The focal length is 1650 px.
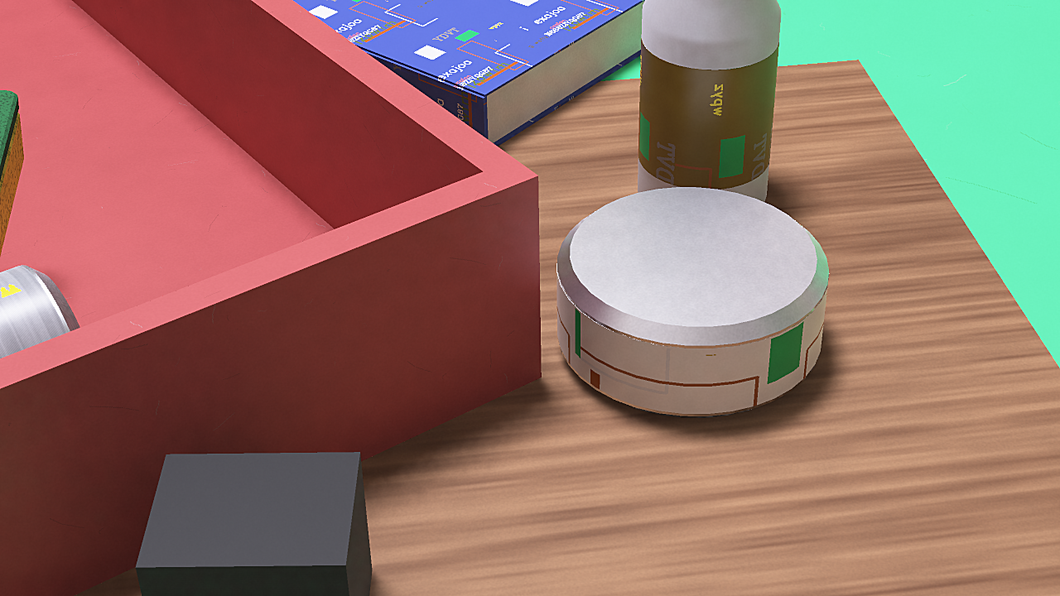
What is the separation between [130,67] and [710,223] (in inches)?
11.24

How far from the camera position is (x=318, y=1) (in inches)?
26.94

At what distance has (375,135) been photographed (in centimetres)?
53.0

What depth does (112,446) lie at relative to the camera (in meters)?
0.43

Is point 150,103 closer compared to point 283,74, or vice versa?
point 283,74

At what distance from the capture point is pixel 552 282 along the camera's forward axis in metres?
0.56

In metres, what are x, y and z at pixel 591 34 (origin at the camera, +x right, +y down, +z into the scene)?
(0.025, -0.106, 0.664)

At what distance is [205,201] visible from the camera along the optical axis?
0.60 m

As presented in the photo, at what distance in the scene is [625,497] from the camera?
47.6cm

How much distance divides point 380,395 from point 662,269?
96mm

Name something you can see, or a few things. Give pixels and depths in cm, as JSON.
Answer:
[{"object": "block", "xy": [257, 526], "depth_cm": 40.6}]

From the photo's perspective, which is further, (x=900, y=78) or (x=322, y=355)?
(x=900, y=78)

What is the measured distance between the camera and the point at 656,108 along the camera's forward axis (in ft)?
1.88

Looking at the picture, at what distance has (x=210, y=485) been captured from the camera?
0.42 meters

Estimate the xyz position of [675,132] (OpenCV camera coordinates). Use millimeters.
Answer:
(50, -57, 571)

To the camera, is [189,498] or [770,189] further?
[770,189]

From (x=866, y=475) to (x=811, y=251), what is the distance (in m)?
0.07
